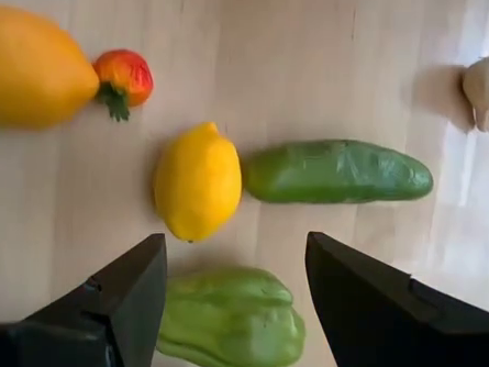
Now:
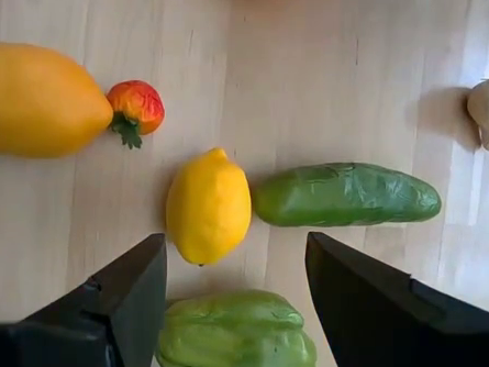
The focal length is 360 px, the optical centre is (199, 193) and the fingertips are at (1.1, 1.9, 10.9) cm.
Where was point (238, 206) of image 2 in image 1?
[229, 183]
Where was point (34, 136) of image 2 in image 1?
[16, 105]
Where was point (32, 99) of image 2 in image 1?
[13, 66]
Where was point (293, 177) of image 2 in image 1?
[285, 153]
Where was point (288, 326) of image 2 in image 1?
[277, 303]
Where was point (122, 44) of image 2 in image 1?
[109, 10]
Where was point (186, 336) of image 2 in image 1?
[174, 312]
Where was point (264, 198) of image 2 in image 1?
[255, 174]
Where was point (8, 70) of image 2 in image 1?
out of view
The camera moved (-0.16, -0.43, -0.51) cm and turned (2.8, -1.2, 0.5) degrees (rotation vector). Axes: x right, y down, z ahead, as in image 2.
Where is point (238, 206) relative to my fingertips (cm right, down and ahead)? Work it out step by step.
Same point in image 1: (229, 183)
Lens distortion: small
Without the rotation = (229, 183) rotated by (-2.8, 1.2, -0.5) degrees = (237, 200)
Parallax in y = 200 - 206 = -6 px, too small to triangulate
Depth ≈ 20.9 cm
Right of the camera = (x - centre x) × depth / focal length = (238 - 199) × 20.9 / 360 = 2.3 cm
Down from the camera = (y - centre y) × depth / focal length = (206 - 193) × 20.9 / 360 = 0.8 cm
Offset = (right, down, depth) - fingertips = (2.3, 0.8, 20.9) - (1.1, 1.9, 10.9) = (1.2, -1.1, 10.0) cm
Between the fingers? no
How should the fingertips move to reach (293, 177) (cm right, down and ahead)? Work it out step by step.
Same point in image 1: (285, 153)
Lens distortion: small
Without the rotation = (285, 153) rotated by (-2.8, 1.2, -0.5) degrees = (292, 170)
Parallax in y = 170 - 177 = -7 px, too small to triangulate
Depth ≈ 23.9 cm
Right of the camera = (x - centre x) × depth / focal length = (293 - 199) × 23.9 / 360 = 6.2 cm
Down from the camera = (y - centre y) × depth / focal length = (177 - 193) × 23.9 / 360 = -1.1 cm
Offset = (right, down, depth) - fingertips = (6.2, -1.1, 23.9) - (1.1, 1.9, 10.9) = (5.1, -3.0, 13.0) cm
Between the fingers? no
